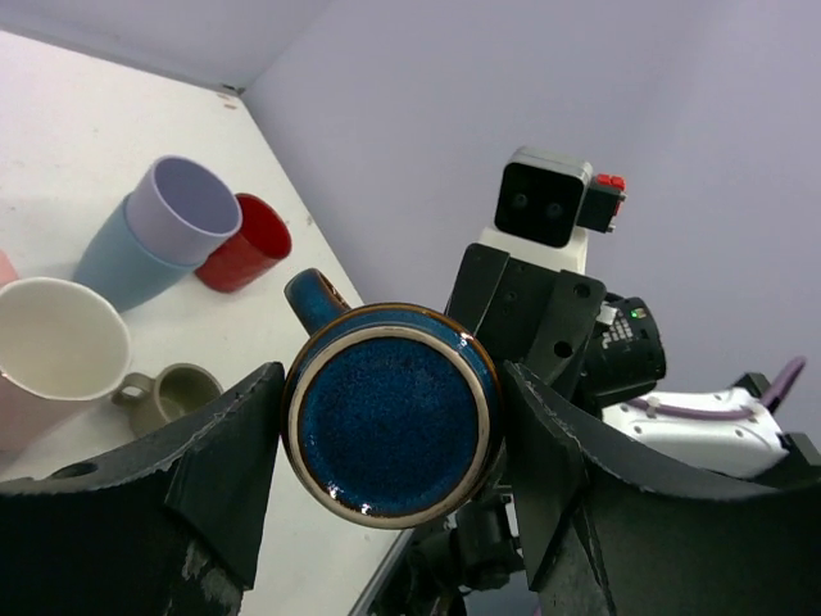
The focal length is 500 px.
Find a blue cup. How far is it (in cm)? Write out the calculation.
Position in the image: (391, 435)
Opposite edges: (389, 528), (394, 303)
Span in pixels = √((394 − 389)² + (528 − 303)²) = 225 px
Actual span ≈ 5.7 cm
Distance from the camera = focal length × actual span / span in pixels = 500 × 5.7 / 225 = 12.7 cm
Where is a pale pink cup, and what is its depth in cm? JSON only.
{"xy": [64, 339], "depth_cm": 32.8}
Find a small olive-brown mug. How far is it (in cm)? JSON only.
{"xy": [184, 388], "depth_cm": 44.2}
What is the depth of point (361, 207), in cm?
88.0
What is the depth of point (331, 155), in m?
0.881
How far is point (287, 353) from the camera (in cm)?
62.6
